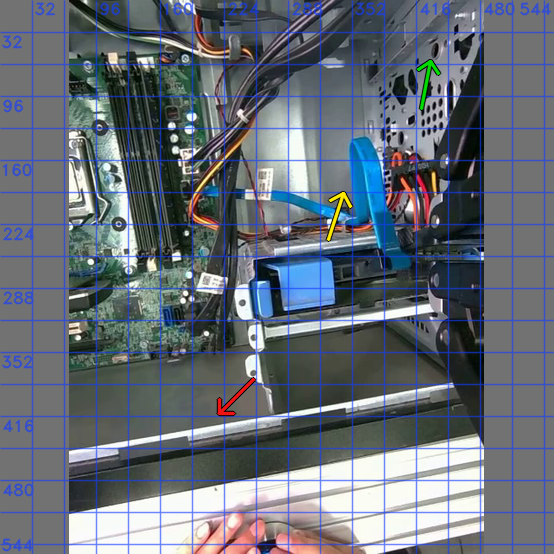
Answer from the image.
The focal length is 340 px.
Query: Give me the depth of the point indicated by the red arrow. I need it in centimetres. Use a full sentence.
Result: From the look of it, the point indicated by the red arrow is 20.5 cm from the camera.
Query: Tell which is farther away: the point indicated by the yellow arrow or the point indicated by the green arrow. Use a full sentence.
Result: Between the point indicated by the yellow arrow and the point indicated by the green arrow, the one lying at greater depth is the point indicated by the yellow arrow.
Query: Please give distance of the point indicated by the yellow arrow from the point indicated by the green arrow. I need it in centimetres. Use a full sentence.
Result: The 3D distance between the point indicated by the yellow arrow and the point indicated by the green arrow comes to 12.5 cm.
